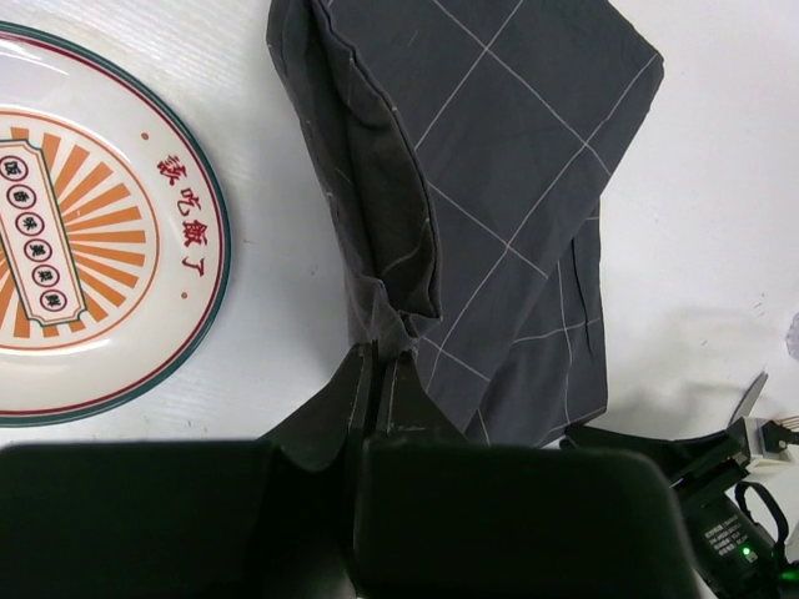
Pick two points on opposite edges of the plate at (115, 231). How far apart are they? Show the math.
Real size ~ 18.6 cm
Edge pixels: (114, 66), (114, 406)
Size in the image = 406 - 66 = 340 px
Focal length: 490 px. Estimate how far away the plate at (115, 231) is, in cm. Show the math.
Depth = focal length * real size / size in the image = 490 * 18.6 / 340 = 26.8 cm
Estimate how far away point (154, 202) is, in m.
0.277
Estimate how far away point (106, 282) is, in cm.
27.7
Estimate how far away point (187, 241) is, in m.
0.285
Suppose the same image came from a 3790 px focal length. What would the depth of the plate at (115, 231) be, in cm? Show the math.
Depth = focal length * real size / size in the image = 3790 * 18.6 / 340 = 207.3 cm
